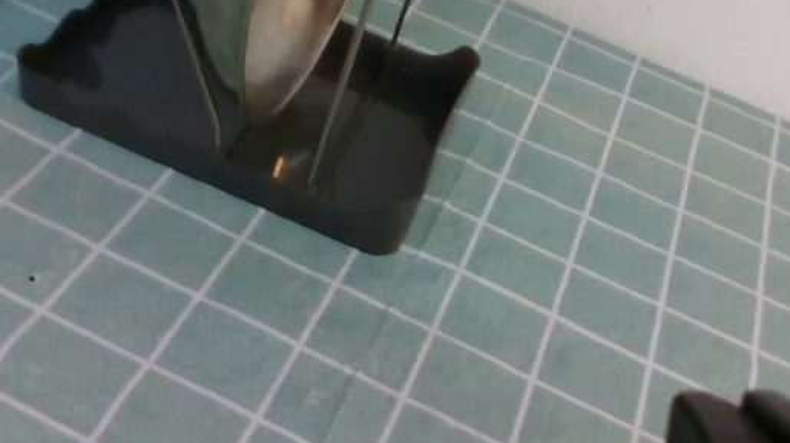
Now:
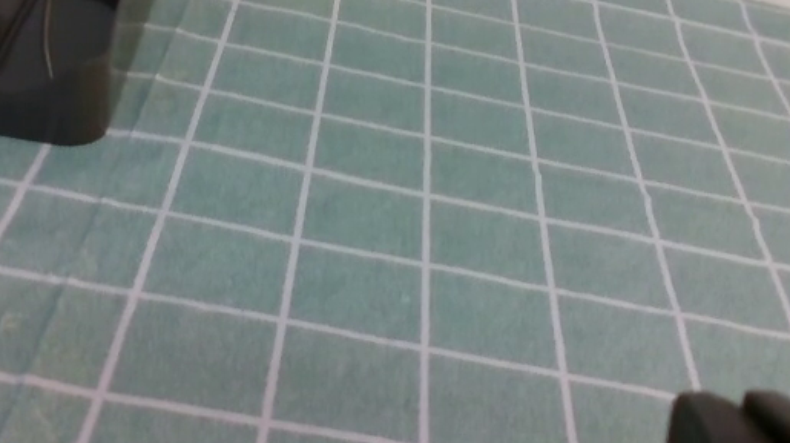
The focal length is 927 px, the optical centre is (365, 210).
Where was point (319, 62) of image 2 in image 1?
[580, 212]
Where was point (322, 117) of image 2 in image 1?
[573, 267]
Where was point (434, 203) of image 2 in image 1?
[655, 372]
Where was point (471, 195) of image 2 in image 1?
[689, 372]
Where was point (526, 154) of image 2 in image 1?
[748, 342]
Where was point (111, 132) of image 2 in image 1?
[404, 248]
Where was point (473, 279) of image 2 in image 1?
out of view
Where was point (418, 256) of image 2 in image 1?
[631, 420]
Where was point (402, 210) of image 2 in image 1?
[626, 373]
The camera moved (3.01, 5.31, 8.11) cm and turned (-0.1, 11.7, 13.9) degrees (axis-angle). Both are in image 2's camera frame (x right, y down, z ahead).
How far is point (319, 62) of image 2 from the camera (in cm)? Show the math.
Same point in image 1: (580, 212)
Lens distortion: small
Without the rotation = (580, 212) rotated by (0.1, -11.7, -13.9) degrees = (383, 183)
Disparity in y = 183 − 62 = 121 px
Pixels from centre = 183 − 210 = -27 px
Depth = (focal length × move down − pixels from centre × move ahead) / disparity = (927 × 5.31 − (-27) × 8.11) / 121 = (4922.37 − (-218.97)) / 121 = 5141.34 / 121 = 42.5 cm
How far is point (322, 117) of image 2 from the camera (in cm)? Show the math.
Same point in image 1: (573, 267)
Lens distortion: small
Without the rotation = (573, 267) rotated by (0.1, -11.7, -13.9) degrees = (389, 236)
Disparity in y = 236 − 117 = 119 px
Pixels from centre = 236 − 210 = 26 px
Depth = (focal length × move down − pixels from centre × move ahead) / disparity = (927 × 5.31 − 26 × 8.11) / 119 = (4922.37 − 210.86) / 119 = 4711.51 / 119 = 39.6 cm
